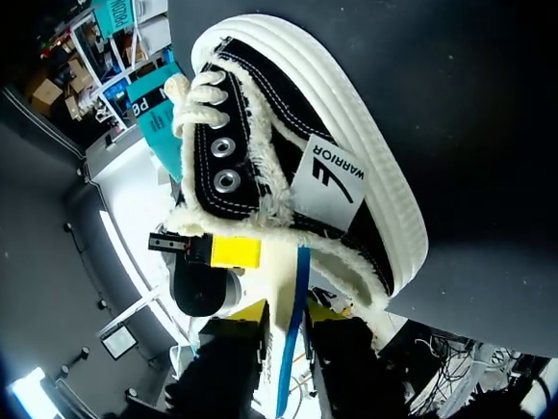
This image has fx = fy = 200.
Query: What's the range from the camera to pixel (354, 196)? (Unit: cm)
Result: 9.3 centimetres
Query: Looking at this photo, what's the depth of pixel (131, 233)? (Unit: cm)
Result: 269.2 centimetres
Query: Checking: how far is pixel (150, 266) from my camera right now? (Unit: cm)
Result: 272.4 centimetres
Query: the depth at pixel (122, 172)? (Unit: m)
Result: 2.720 metres
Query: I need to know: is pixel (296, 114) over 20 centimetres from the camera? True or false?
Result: false
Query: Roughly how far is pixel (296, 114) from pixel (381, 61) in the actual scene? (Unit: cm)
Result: 5.4 centimetres
